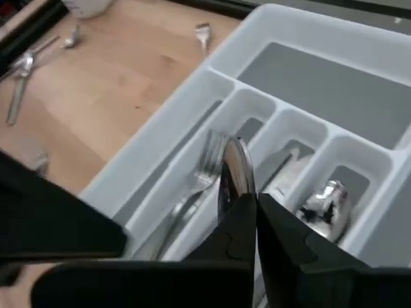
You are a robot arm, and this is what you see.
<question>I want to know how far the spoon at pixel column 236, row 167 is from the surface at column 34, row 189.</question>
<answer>Close to 8.9 cm.</answer>
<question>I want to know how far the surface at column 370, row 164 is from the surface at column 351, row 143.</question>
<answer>roughly 2.8 cm</answer>
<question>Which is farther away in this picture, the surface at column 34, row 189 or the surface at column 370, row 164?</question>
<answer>The surface at column 370, row 164 lies farther out.</answer>
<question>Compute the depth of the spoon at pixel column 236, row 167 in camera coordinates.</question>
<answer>Maybe 12.2 cm.</answer>
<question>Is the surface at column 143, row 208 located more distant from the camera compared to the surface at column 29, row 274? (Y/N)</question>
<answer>N</answer>
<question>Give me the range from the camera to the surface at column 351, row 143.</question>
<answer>The surface at column 351, row 143 sits about 24.3 cm away.</answer>
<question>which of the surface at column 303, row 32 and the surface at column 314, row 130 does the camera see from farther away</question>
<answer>The surface at column 303, row 32 sits farther back.</answer>
